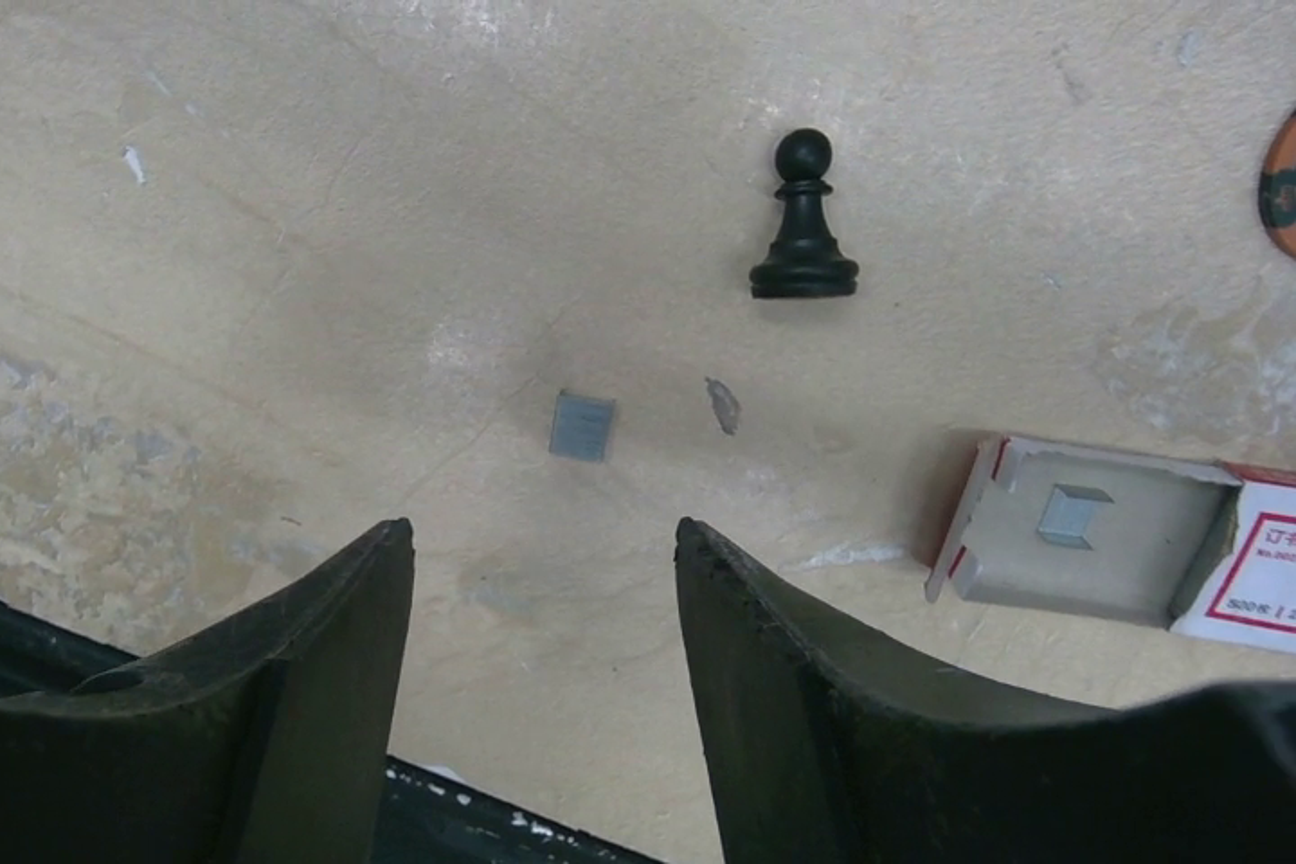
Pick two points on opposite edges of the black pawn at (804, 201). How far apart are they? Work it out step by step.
Actual span ~ 3.2 cm
Edges: (804, 130), (804, 297)
Span in pixels = 297 - 130 = 167 px
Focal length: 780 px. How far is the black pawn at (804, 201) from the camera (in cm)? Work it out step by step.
Distance = focal length * actual span / span in pixels = 780 * 3.2 / 167 = 14.9 cm
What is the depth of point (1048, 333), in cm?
16.4
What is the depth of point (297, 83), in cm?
16.7
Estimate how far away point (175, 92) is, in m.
0.172
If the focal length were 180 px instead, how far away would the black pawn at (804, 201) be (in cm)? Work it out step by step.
Distance = focal length * actual span / span in pixels = 180 * 3.2 / 167 = 3.4 cm
